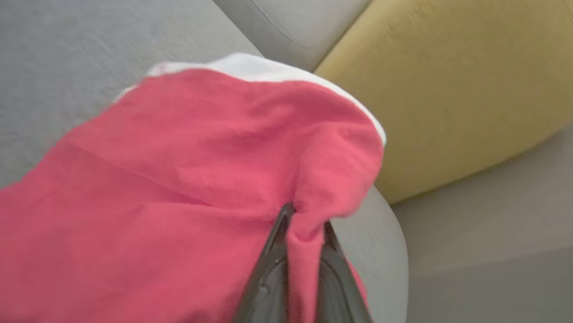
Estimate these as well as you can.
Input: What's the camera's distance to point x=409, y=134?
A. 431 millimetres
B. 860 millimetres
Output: A. 431 millimetres
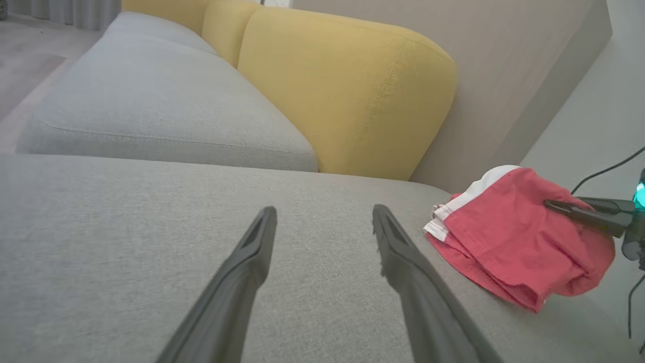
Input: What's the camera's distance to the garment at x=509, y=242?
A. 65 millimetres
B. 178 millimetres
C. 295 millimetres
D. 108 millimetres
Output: C. 295 millimetres
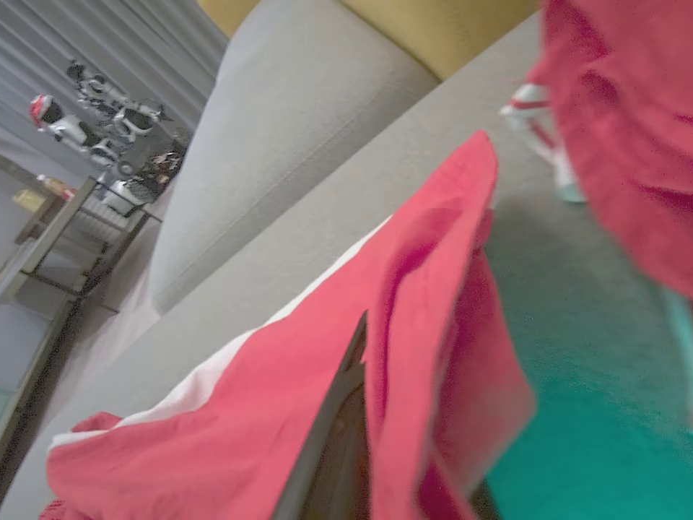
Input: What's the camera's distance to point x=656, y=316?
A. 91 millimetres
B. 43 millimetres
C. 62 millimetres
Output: A. 91 millimetres
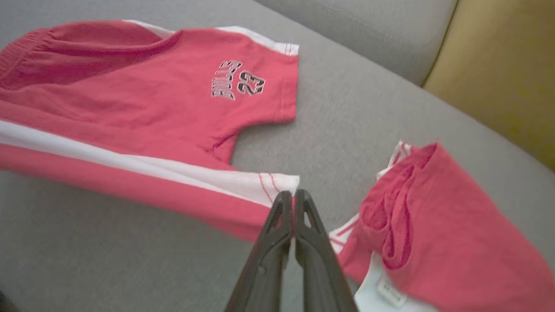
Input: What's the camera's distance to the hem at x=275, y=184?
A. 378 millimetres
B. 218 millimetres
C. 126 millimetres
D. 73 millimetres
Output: C. 126 millimetres
